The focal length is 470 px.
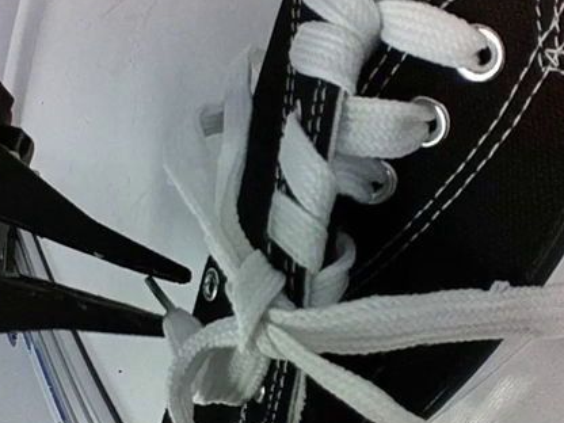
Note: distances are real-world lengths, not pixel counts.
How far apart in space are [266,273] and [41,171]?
13.99 inches

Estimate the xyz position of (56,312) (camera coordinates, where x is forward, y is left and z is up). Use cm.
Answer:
(11.0, 5.9, -2.6)

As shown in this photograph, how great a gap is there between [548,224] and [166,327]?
0.099m

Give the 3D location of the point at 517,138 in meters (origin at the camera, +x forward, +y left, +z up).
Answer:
(0.069, -0.038, 0.012)

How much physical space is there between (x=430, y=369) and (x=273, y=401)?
0.030 meters

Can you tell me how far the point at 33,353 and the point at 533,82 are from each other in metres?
0.410

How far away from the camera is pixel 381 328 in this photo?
0.216ft

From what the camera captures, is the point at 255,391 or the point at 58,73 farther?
the point at 58,73

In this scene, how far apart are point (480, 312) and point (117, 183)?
21.4cm

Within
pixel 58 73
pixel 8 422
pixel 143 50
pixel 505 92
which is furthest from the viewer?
pixel 8 422

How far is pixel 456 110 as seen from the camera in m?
0.075

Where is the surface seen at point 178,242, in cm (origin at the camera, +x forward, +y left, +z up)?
(19.6, 4.4, -1.3)

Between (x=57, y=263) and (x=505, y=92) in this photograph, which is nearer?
(x=505, y=92)

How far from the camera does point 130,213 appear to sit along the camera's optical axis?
23.1 cm

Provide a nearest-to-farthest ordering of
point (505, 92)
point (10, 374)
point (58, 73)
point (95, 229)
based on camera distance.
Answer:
point (505, 92) → point (95, 229) → point (58, 73) → point (10, 374)

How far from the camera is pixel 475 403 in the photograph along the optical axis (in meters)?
0.101

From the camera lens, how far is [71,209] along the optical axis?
115 mm

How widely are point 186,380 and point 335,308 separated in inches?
1.25

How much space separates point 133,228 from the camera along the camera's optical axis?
0.749 ft

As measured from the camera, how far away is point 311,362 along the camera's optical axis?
0.216 ft

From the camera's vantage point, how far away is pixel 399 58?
7.8cm

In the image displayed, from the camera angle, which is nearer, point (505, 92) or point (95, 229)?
point (505, 92)

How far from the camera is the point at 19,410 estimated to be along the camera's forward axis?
0.447 metres
